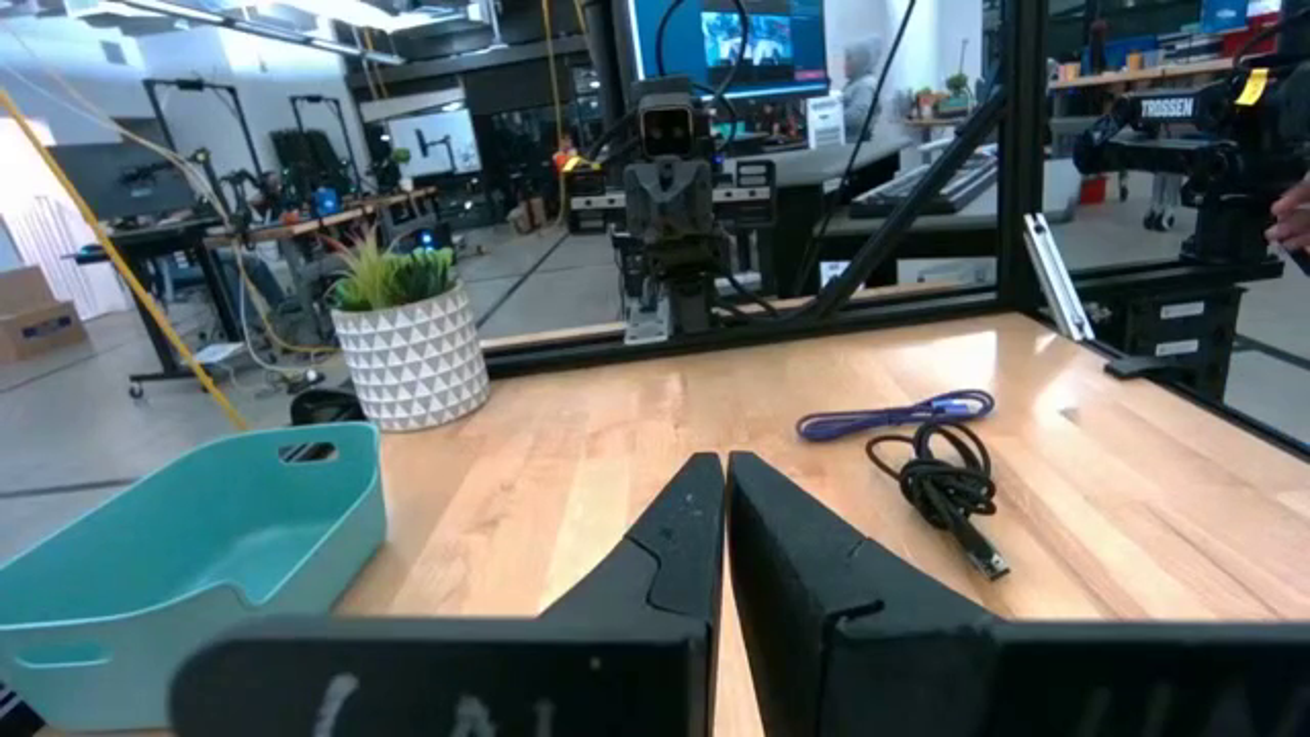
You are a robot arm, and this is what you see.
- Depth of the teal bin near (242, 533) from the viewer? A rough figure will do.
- I'd say 47 cm.
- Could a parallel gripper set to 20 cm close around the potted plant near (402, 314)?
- Yes.
